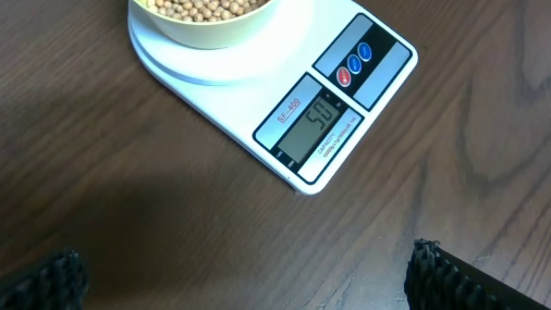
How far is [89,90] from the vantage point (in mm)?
269

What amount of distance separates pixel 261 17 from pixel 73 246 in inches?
7.78

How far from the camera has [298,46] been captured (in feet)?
0.88

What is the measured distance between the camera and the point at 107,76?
27.5 cm

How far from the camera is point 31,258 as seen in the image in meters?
0.23

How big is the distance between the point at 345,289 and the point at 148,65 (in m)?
0.21

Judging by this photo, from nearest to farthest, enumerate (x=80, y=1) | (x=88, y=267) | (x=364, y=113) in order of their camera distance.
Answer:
(x=88, y=267), (x=364, y=113), (x=80, y=1)

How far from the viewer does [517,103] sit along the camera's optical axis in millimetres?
296

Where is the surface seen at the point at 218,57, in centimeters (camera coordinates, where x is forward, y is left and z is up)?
(24.6, 4.1, 6.9)

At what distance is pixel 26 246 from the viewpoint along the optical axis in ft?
0.75

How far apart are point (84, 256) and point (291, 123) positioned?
16.9 centimetres

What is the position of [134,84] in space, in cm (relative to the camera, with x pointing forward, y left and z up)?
(27.4, 11.3, 5.7)

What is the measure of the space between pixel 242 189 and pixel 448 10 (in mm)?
245

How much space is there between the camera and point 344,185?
26.2 centimetres

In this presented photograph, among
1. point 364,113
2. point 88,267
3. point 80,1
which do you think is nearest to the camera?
point 88,267

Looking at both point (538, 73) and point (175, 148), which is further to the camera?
point (538, 73)

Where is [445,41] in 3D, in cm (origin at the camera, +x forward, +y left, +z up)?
(31.1, -14.6, 9.7)

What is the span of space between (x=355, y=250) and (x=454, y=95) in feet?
0.50

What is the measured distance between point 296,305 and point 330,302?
0.02 m

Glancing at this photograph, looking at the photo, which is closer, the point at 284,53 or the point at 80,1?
the point at 284,53

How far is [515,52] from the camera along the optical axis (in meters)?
0.31

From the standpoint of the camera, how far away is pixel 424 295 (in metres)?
0.10

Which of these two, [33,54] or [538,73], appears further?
[538,73]
